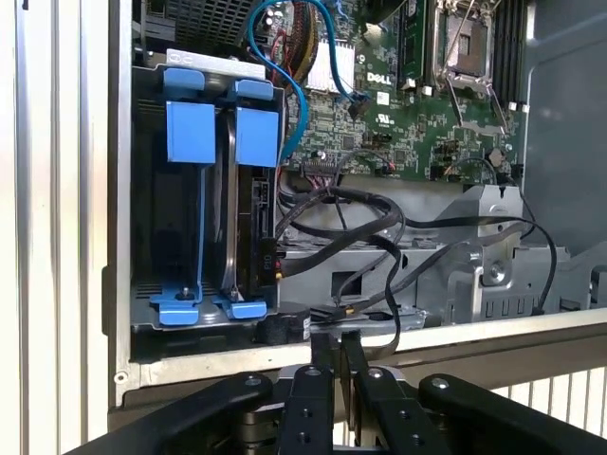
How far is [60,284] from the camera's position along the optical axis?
283 millimetres

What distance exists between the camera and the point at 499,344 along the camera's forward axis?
0.227m

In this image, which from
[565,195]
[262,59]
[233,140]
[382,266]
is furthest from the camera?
[565,195]

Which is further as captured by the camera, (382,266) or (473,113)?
(473,113)

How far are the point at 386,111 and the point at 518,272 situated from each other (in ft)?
0.621

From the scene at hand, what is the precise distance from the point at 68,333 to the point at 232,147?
0.218 m

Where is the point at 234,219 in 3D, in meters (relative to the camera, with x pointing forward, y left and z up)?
(0.181, 0.033, 0.006)

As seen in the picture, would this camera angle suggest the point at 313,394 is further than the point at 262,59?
No

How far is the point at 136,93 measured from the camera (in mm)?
165

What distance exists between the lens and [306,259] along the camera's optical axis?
250 millimetres

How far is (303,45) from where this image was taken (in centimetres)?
25.6

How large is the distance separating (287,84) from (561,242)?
348mm

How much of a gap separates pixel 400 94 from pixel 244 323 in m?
0.285

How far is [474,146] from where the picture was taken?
40.2cm

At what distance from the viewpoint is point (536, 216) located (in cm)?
42.1

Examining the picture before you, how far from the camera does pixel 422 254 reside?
284 millimetres

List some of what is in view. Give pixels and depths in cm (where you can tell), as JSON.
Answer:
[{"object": "blue cable", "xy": [303, 106]}, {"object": "black connector", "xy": [285, 328], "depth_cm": 19.8}]

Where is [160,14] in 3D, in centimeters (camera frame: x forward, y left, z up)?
(18.5, 7.1, 10.9)
